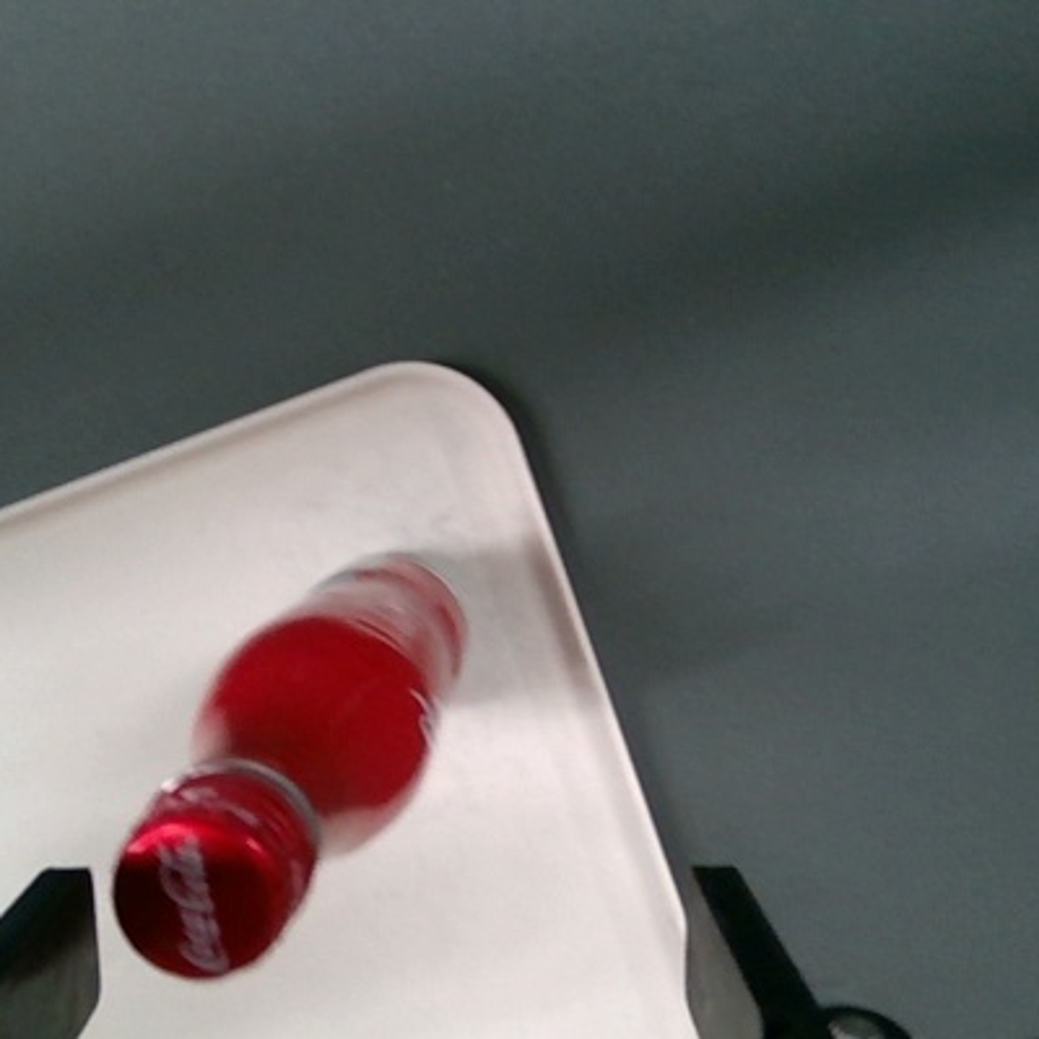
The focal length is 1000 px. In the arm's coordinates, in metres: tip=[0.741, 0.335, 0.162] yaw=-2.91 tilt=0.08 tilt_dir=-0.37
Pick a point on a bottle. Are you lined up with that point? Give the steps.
Bottle: at (331, 715)
Going straight down, the gripper lands at: (418, 767)
Error right in the image ≈ -0.016 m
Error up in the image ≈ 0.016 m
Image right, in the arm's axes = (cos(yaw), sin(yaw)) = (cos(-2.91), sin(-2.91)) = (-0.973, -0.230)
Image up, in the arm's axes = (-sin(yaw), cos(yaw)) = (0.230, -0.973)
Move = error right × image right + error up × image up = -0.016 × (-0.973, -0.230) + 0.016 × (0.230, -0.973) = (0.019, -0.012) m
Goal = tip + move = (0.741, 0.335) + (0.019, -0.012) = (0.760, 0.323) m
Length of the move = √(0.019² + (-0.012)²) = 0.022 m
Lined up (within 0.02 m)? 0.022 ≥ 0.02, so no
